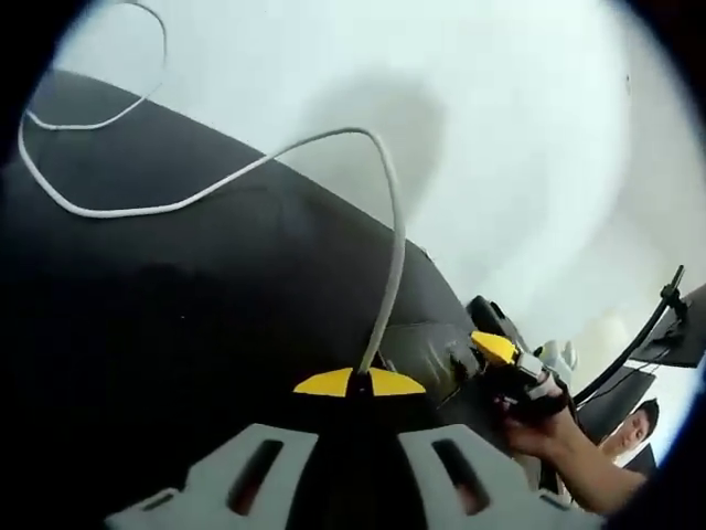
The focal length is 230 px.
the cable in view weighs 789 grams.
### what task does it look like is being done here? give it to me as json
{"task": "handling a cable with a gripper"}

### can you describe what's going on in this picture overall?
it's a fisheye view from a gripper, with its two pale jaws at the bottom holding the end of a light cable over a dark surface. the cable loops off to the upper left against a pale background. on the right there's a person with an arm reaching in, next to another device with a yellow tip.

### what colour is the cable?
white or light grey

### Find the distance between the black table seen at x=167, y=320 and the camera. (in millimetres)
74 mm

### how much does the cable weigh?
789 grams

